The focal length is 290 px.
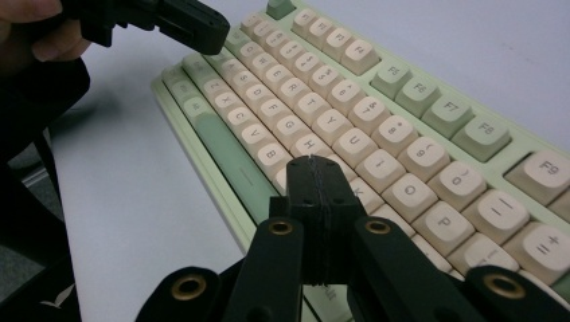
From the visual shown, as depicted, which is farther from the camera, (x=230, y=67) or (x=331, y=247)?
(x=230, y=67)

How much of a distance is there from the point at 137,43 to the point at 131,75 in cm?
5.6

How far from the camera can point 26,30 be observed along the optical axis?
0.19m

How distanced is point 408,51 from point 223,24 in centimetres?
14.2

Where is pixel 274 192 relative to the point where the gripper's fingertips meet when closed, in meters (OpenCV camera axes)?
(-0.014, 0.010, 0.038)

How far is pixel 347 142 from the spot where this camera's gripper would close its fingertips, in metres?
0.05

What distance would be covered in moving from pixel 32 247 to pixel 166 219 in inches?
13.80

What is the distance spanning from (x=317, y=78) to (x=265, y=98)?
0.04 metres

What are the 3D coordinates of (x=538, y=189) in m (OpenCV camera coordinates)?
(0.104, 0.012, 0.119)

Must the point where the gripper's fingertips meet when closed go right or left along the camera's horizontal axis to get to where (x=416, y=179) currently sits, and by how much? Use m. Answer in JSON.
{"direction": "right", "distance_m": 0.052}

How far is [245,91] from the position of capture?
0.643 ft

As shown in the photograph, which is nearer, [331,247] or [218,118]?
[331,247]

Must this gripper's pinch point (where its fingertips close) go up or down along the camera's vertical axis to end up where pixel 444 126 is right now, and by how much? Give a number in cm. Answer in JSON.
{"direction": "up", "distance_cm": 2.3}

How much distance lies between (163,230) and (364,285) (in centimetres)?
14.9

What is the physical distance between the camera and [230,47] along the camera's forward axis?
0.23m

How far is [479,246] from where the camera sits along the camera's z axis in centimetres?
11.4

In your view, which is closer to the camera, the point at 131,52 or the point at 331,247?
the point at 331,247

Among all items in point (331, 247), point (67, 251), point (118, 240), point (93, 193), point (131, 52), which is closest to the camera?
point (331, 247)

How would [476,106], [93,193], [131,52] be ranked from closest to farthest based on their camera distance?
[476,106] → [93,193] → [131,52]

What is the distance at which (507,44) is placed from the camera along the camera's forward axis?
0.21 meters

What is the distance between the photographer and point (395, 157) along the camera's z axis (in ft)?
0.48

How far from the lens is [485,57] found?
0.21m

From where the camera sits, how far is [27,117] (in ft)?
0.73

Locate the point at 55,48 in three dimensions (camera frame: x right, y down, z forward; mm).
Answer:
(-153, -75, 194)

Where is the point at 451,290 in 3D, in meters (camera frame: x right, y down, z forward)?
(0.028, 0.022, 0.048)

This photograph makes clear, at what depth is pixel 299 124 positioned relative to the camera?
16.8 centimetres

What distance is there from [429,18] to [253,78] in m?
0.16
